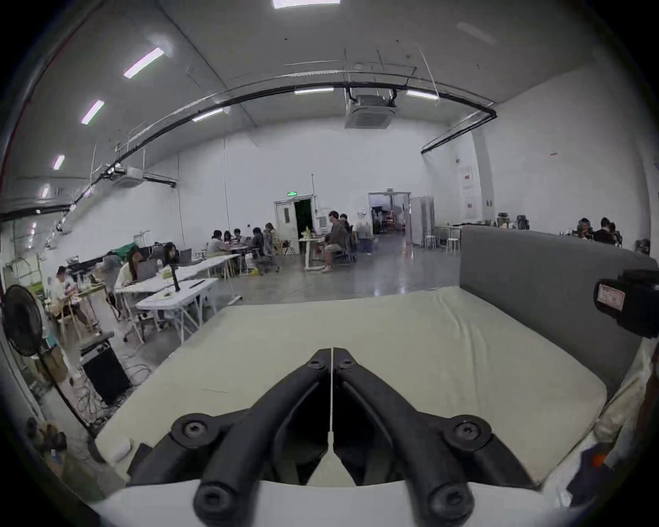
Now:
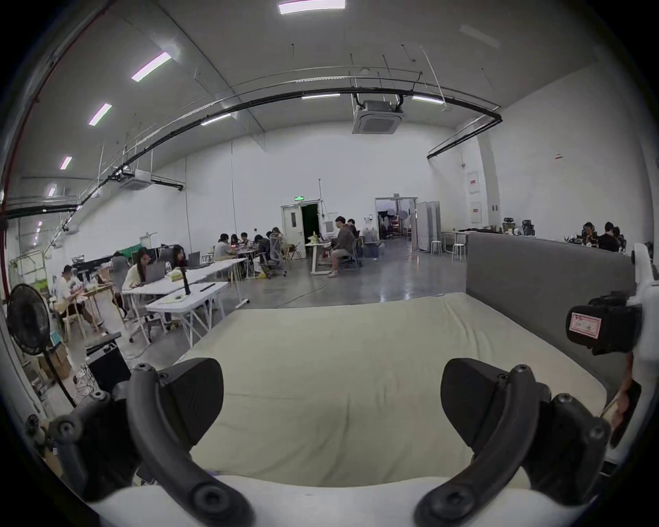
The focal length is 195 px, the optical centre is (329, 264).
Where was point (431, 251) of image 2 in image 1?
[425, 246]
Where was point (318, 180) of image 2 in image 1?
[310, 175]
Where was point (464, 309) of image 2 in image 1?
[458, 304]
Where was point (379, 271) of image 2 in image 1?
[373, 266]
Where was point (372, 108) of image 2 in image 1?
[365, 102]
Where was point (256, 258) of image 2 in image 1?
[249, 255]
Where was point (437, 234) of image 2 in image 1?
[431, 229]
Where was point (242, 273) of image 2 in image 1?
[236, 270]
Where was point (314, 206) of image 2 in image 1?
[307, 201]
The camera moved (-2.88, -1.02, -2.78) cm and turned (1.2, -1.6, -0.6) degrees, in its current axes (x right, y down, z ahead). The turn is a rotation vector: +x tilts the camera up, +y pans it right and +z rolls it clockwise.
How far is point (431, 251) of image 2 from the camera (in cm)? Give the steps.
Same point in image 1: (425, 246)
Lens distortion: too large to triangulate
Estimated depth: about 602.1 cm
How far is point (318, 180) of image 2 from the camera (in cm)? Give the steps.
Same point in image 1: (310, 175)
Lens distortion: small
With the camera's turn undone = (310, 175) rotated by (-1.2, 1.6, 0.6) degrees = (317, 180)
Parallax in x = 317 - 318 = -1 px, too small to triangulate
Estimated depth: about 665.3 cm
